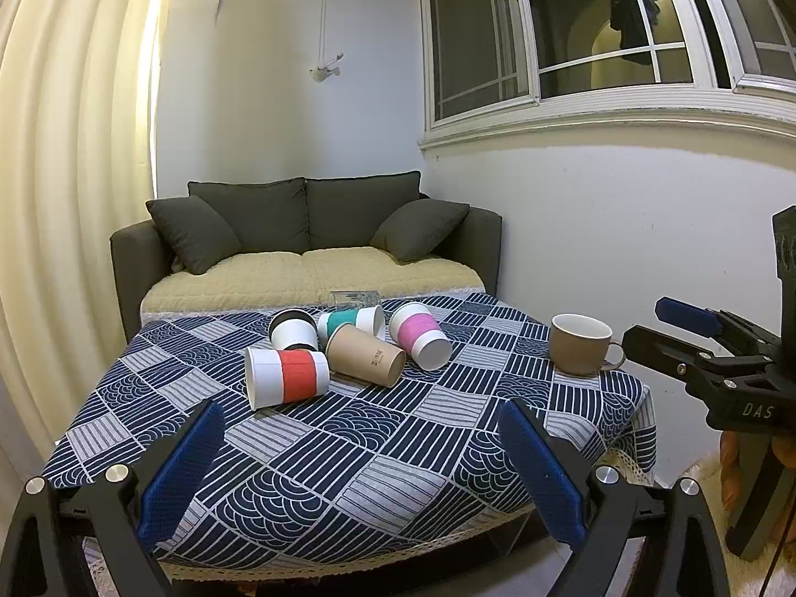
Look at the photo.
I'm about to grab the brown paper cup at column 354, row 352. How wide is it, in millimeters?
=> 57 mm
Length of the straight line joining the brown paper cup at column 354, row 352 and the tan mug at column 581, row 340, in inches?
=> 12.2 in
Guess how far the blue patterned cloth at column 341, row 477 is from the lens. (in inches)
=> 11.0 in
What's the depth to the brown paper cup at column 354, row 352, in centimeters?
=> 42.4 cm
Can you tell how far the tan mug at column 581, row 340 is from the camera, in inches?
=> 15.7 in
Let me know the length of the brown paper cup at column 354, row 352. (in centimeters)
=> 10.1 cm
